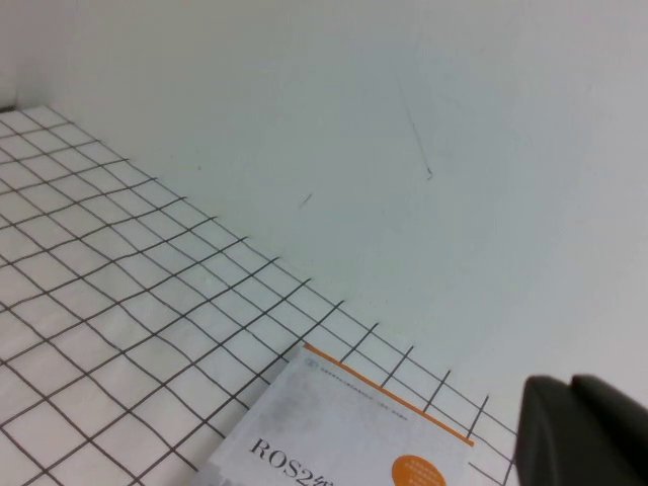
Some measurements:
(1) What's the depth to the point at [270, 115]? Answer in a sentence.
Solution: The point at [270, 115] has a depth from the camera of 0.670 m.
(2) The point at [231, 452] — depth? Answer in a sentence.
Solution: The camera depth at the point at [231, 452] is 0.493 m.
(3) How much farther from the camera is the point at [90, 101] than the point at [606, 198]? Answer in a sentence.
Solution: Relative to the camera, the point at [90, 101] is deeper than the point at [606, 198] by 0.220 m.
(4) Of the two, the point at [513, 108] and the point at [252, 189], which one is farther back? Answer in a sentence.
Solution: Of the point at [513, 108] and the point at [252, 189], the more remote from the camera is the point at [252, 189].
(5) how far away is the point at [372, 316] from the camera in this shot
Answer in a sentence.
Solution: The range from the camera to the point at [372, 316] is 0.726 m.
